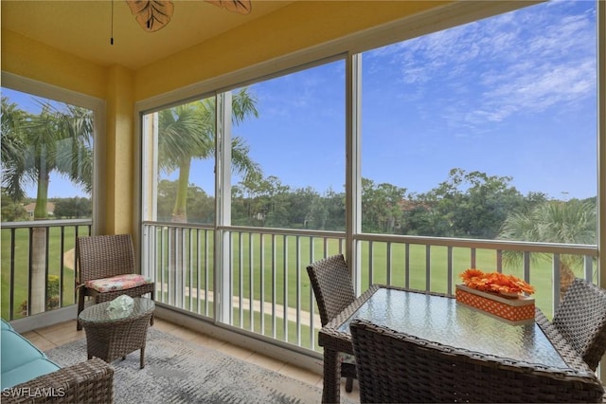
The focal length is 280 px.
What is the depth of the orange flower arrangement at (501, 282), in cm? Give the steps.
Opposite edges: (460, 277), (534, 289)
Actual size ≈ 34.5 cm
Size in the image = √((534 - 460)² + (289 - 277)²) = 75 px
Distance from the camera = focal length × actual size / size in the image = 280 × 34.5 / 75 = 128.8 cm
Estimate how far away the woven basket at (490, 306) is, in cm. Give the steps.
Opposite edges: (455, 298), (535, 312)
Actual size ≈ 34.3 cm
Size in the image = √((535 - 455)² + (312 - 298)²) = 81 px
Distance from the camera = focal length × actual size / size in the image = 280 × 34.3 / 81 = 118.6 cm
